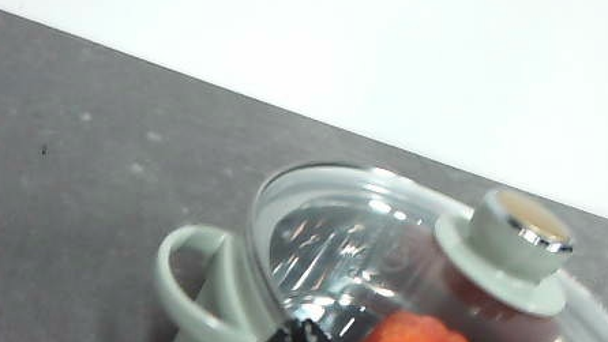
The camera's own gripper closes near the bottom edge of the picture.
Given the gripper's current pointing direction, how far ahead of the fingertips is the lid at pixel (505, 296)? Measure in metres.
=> 0.125
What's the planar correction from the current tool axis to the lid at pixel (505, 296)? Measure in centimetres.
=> right by 8.9 / down by 5.6
